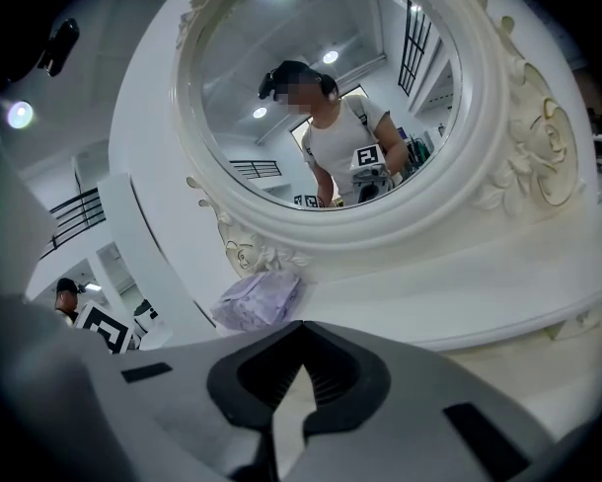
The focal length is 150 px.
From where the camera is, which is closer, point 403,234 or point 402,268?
point 403,234

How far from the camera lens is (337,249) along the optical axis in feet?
0.65

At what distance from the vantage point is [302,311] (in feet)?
0.69

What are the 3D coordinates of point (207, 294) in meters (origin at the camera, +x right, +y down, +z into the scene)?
(-0.462, 0.261, 0.645)

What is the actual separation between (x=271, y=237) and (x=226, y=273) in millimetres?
264

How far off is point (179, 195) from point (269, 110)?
4.79 meters

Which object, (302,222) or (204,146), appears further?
(204,146)

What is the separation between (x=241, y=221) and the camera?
25.4cm

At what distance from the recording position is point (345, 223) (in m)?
0.18

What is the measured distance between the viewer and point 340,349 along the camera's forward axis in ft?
0.21

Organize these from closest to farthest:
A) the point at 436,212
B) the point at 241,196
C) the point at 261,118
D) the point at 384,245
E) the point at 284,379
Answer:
the point at 284,379
the point at 436,212
the point at 384,245
the point at 241,196
the point at 261,118

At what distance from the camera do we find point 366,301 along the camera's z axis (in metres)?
0.17

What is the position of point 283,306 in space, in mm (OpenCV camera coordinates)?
(-25, 94, 202)

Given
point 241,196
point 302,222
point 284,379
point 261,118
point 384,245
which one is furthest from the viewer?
point 261,118

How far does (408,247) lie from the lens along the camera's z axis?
6.36 inches

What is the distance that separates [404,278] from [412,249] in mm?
38

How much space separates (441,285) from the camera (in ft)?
0.39

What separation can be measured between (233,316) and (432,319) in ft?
0.85

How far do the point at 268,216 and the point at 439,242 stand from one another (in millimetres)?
232

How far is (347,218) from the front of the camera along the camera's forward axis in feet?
0.57

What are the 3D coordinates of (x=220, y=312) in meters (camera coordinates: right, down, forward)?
(-0.143, 0.125, 0.230)

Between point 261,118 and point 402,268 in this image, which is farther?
point 261,118

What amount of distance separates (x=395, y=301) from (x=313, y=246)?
125 mm
